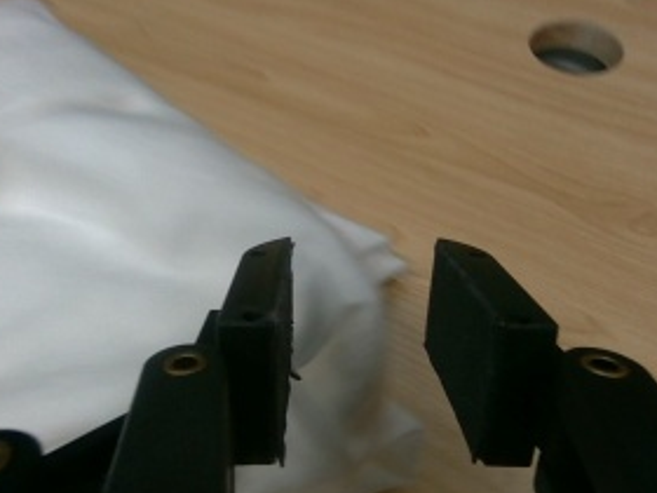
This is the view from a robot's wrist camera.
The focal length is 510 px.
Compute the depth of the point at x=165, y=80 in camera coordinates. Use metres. The depth is 0.289 metres.
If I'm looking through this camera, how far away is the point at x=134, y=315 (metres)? About 0.165 metres from the camera.
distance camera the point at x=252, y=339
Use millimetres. 72 millimetres, roughly.
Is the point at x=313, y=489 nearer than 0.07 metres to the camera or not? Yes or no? no
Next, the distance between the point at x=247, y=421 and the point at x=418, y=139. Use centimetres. About 20.4 centimetres.
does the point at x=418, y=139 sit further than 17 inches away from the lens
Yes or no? no
